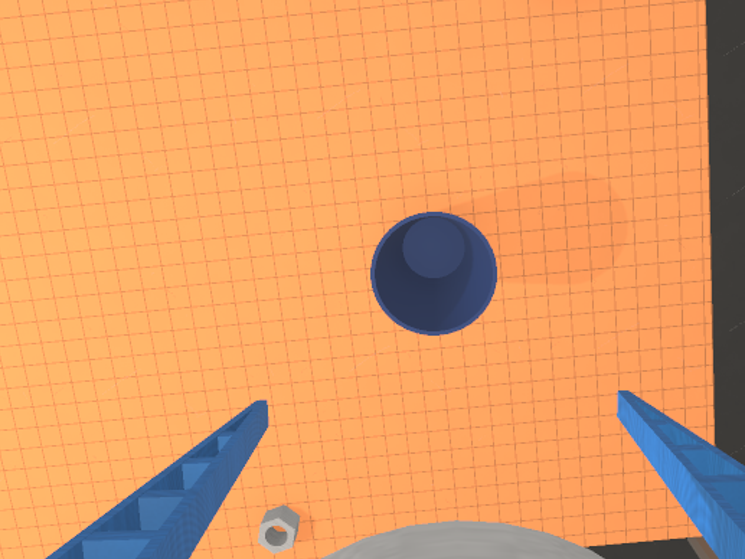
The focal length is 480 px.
fingertips → the spot at (447, 353):
30.0 cm
the nut at (274, 536) observed depth:
44.7 cm
Image-frame vertical shift to point the fingers at the nut at (274, 536):
Down
